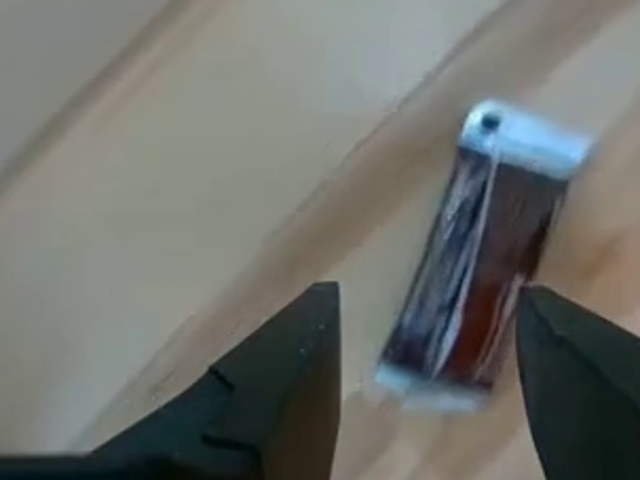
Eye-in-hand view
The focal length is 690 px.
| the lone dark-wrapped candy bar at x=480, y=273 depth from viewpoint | 0.164 m |
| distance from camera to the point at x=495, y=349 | 0.172 m |
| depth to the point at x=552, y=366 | 0.089 m |
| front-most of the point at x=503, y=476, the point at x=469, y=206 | The point at x=469, y=206 |
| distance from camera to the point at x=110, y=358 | 0.178 m |
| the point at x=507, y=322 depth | 0.170 m |
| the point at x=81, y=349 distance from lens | 0.177 m |
